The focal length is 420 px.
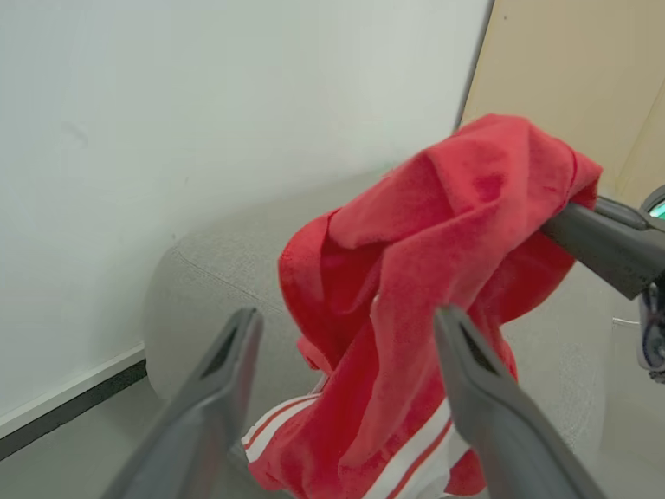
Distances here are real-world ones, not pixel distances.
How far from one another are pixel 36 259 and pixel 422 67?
1.077 metres

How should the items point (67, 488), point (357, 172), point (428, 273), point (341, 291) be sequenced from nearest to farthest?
point (428, 273), point (341, 291), point (67, 488), point (357, 172)

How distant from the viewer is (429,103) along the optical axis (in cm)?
137.1

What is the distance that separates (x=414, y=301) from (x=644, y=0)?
1529 mm

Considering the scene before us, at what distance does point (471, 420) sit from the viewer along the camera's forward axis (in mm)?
80

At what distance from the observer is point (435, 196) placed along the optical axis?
0.510ft

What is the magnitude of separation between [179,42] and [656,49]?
1.323 metres

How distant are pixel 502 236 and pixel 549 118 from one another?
1506 millimetres

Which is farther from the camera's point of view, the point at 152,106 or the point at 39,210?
the point at 152,106

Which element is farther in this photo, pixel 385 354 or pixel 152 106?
pixel 152 106

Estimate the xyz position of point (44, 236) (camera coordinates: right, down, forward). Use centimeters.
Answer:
(-36.8, -1.7, 54.0)

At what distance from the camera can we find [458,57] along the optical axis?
4.698 feet

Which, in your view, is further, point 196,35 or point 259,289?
point 196,35

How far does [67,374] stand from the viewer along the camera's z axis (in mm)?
633

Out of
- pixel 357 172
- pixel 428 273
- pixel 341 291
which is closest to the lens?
pixel 428 273

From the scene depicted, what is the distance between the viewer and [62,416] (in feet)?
2.112

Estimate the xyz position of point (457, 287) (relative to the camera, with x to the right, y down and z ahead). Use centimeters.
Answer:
(4.3, 1.3, 14.5)

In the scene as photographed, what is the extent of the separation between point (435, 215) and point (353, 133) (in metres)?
0.952

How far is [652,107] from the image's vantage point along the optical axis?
1.257 metres

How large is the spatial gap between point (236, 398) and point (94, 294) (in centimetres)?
64.0

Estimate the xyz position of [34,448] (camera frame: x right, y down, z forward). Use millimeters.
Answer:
(-451, 300, 606)

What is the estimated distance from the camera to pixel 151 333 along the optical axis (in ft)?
1.871

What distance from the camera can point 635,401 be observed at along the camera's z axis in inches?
36.45
